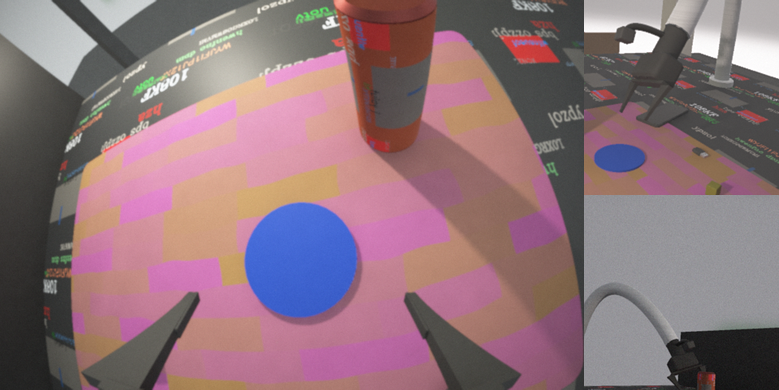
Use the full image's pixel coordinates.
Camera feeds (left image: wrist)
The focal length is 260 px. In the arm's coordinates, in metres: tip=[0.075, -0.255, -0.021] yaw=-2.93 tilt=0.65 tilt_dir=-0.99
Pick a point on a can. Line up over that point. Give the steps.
Can: pixel (388, 65)
Where the gripper would land if lowered vertically: (326, 295)
Error right in the picture ≈ 0.056 m
Error up in the picture ≈ 0.111 m
Picture right, in the arm's axes = (cos(yaw), sin(yaw)) = (cos(-2.93), sin(-2.93)) = (-0.978, -0.210)
Picture up, in the arm's axes = (-sin(yaw), cos(yaw)) = (0.210, -0.978)
Move = error right × picture right + error up × picture up = 0.056 × (-0.978, -0.210) + 0.111 × (0.210, -0.978) = (-0.031, -0.120) m
New position = tip + move = (0.075, -0.255) + (-0.031, -0.120) = (0.044, -0.375) m
Distance to move = √((-0.031)² + (-0.120)²) = 0.124 m
Already lined up (within 0.02 m)? 0.124 ≥ 0.02, so no
